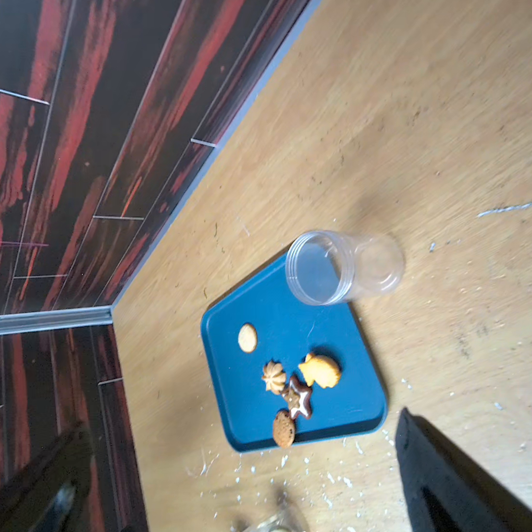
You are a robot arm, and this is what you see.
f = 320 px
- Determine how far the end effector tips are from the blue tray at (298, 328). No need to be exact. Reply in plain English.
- Distance is 36 centimetres.
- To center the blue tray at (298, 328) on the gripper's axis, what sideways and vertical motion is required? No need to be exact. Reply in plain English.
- To line the gripper up with the blue tray at (298, 328) in its own frame, it should move 7 centimetres right and 20 centimetres down.
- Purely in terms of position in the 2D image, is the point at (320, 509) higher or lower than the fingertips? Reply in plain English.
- The point at (320, 509) is lower in the 2D image.
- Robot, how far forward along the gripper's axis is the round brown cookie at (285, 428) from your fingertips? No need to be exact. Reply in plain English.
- 23 centimetres along the approach axis.
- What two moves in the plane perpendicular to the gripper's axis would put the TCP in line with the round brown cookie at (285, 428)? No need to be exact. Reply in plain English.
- Move the gripper 6 centimetres right and 31 centimetres down.
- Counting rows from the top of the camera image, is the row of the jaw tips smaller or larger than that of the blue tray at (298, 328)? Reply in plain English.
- The row number is larger for the jaw tips.
